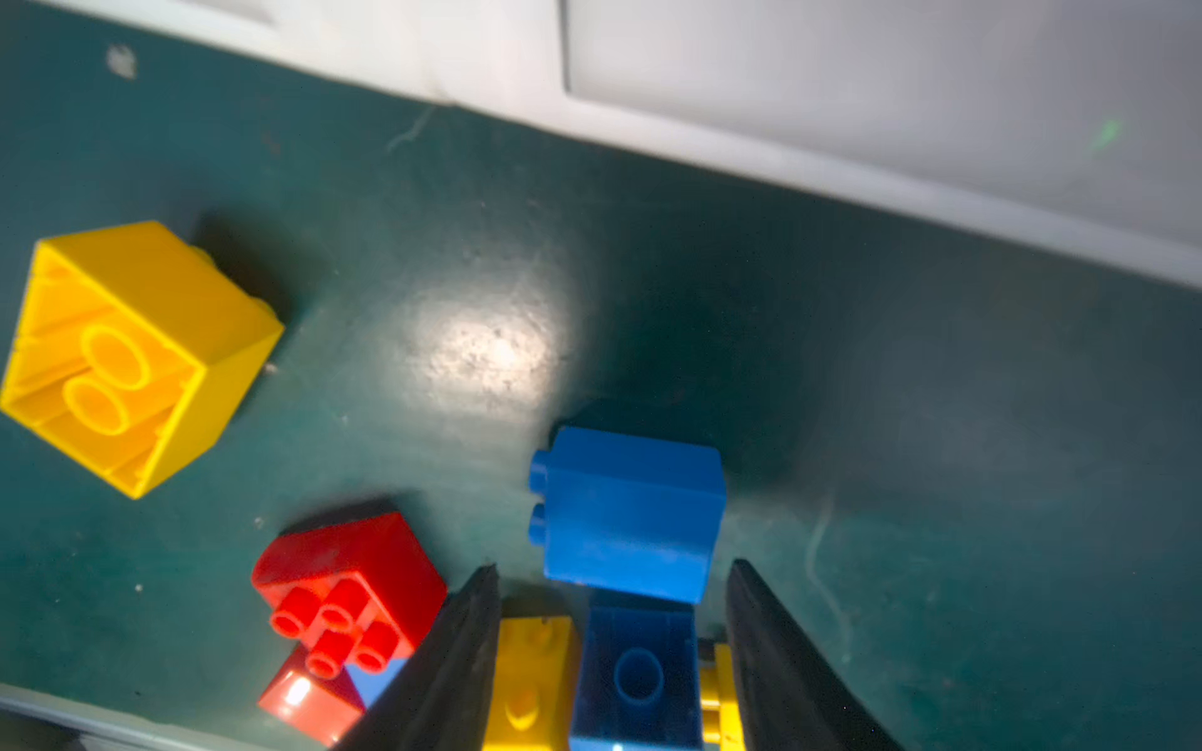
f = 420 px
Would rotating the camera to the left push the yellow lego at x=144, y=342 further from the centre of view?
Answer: no
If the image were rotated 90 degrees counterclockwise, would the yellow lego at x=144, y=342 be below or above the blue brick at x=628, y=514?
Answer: below
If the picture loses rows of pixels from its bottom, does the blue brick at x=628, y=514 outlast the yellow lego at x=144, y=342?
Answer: no
